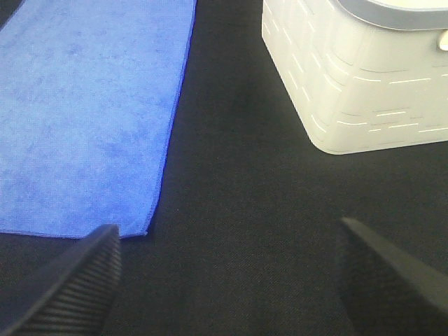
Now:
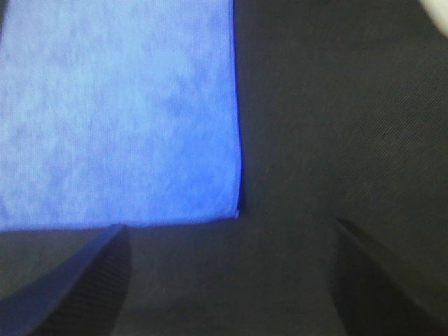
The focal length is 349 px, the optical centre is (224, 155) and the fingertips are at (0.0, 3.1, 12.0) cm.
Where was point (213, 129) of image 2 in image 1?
[140, 173]
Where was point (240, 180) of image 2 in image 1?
[154, 212]
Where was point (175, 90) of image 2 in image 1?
[117, 139]
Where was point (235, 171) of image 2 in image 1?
[151, 205]
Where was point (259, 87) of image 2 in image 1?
[185, 151]
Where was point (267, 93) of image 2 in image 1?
[190, 157]
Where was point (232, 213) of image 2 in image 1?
[141, 233]
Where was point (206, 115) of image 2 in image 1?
[138, 162]
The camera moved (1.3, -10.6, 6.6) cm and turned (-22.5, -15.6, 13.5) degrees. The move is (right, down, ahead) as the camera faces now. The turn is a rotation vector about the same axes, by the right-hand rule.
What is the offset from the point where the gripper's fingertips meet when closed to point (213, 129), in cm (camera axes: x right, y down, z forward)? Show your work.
In image 1: (140, 173)
Lens distortion: small
Corrected for the turn = (140, 173) rotated by (22.5, 15.6, -13.5) degrees = (225, 42)
Disparity in y = 42 − 129 = -87 px
Pixels from centre = 42 − 155 = -113 px
Depth = (focal length × move down − pixels from centre × move ahead) / disparity = (349 × (-10.6) − (-113) × 6.6) / (-87) = (-3699.4 − (-745.8)) / (-87) = -2953.6 / (-87) = 33.9 cm
Right of the camera = (x − centre x) × depth / focal length = (213 − 224) × 33.9 / 349 = -1.1 cm
Down from the camera = (y − centre y) × depth / focal length = (129 − 155) × 33.9 / 349 = -2.5 cm
From the fingertips = (right, down, depth) − fingertips = (-1.1, -2.5, 33.9) − (0.0, 3.1, 12.0) = (-1.1, -5.6, 21.9) cm
If I closed now, would that point be between the fingertips? no
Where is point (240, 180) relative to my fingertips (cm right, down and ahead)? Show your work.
In image 1: (154, 212)
Lens distortion: small
Corrected for the turn = (154, 212) rotated by (22.5, 15.6, -13.5) degrees = (249, 77)
Disparity in y = 77 − 180 = -103 px
Pixels from centre = 77 − 155 = -78 px
Depth = (focal length × move down − pixels from centre × move ahead) / disparity = (349 × (-10.6) − (-78) × 6.6) / (-103) = (-3699.4 − (-514.8)) / (-103) = -3184.6 / (-103) = 30.9 cm
Right of the camera = (x − centre x) × depth / focal length = (240 − 224) × 30.9 / 349 = 1.4 cm
Down from the camera = (y − centre y) × depth / focal length = (180 − 155) × 30.9 / 349 = 2.2 cm
From the fingertips = (right, down, depth) − fingertips = (1.4, 2.2, 30.9) − (0.0, 3.1, 12.0) = (1.4, -0.9, 18.9) cm
If I closed now, would that point be between the fingertips? no
